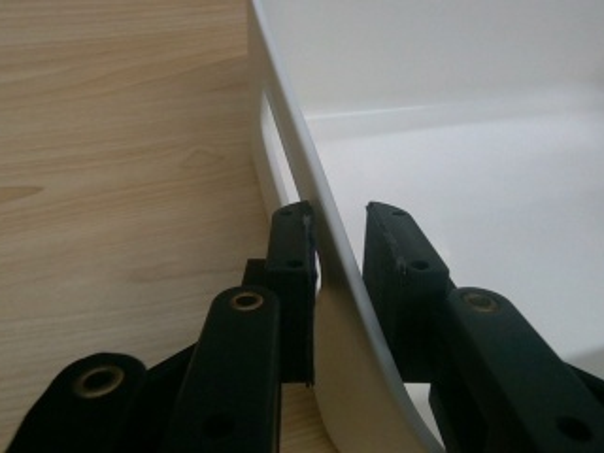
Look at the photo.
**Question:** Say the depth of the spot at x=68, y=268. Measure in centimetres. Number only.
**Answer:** 16.9

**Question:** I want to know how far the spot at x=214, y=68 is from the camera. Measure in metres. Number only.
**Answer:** 0.242

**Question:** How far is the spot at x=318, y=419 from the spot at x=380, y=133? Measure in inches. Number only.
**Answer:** 6.0

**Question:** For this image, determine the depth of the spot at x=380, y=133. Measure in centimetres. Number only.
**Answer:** 23.0

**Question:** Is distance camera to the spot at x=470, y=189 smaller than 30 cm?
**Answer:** Yes.

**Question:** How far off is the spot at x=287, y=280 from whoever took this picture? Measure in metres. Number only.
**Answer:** 0.077

